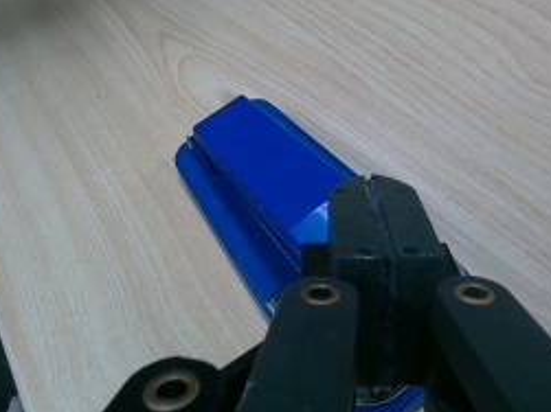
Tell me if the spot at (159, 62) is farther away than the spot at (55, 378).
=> yes
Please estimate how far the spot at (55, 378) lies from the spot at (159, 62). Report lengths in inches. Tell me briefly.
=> Approximately 6.3 inches.
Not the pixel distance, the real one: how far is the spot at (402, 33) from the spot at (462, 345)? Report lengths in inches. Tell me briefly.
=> Straight line: 7.6 inches.
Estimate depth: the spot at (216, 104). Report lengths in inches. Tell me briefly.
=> Depth: 8.9 inches.
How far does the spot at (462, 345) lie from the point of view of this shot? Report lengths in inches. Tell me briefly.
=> Roughly 2.4 inches from the viewpoint.
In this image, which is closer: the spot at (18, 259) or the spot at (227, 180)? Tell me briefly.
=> Looks like the spot at (227, 180).
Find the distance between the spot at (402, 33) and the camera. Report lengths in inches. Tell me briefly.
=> Around 8.6 inches.
